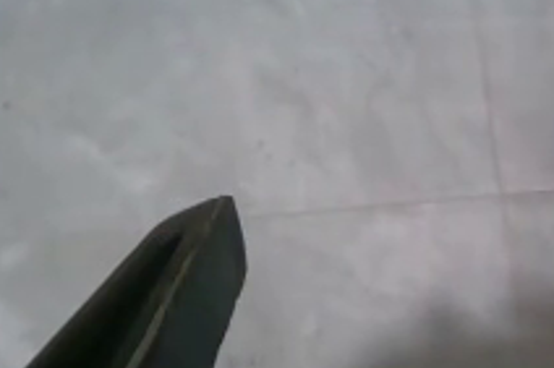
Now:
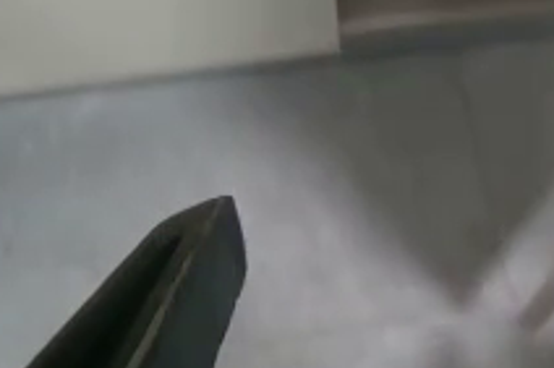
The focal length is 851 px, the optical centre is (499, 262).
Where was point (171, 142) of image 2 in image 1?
[175, 17]
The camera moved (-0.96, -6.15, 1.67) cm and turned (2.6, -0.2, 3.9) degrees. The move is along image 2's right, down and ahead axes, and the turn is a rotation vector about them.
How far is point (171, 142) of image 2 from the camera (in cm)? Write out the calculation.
Match in image 1: (175, 17)
Lens distortion: small
Corrected for the turn = (175, 17) rotated by (-2.6, 0.2, -3.9) degrees = (168, 81)
Shift in y = 81 - 142 = -61 px
Pixels from centre = 81 - 262 = -181 px
Depth = (focal length * move down - pixels from centre * move ahead) / shift = (851 * (-6.15) - (-181) * 1.67) / (-61) = (-5233.65 - (-302.27)) / (-61) = -4931.38 / (-61) = 80.8 cm
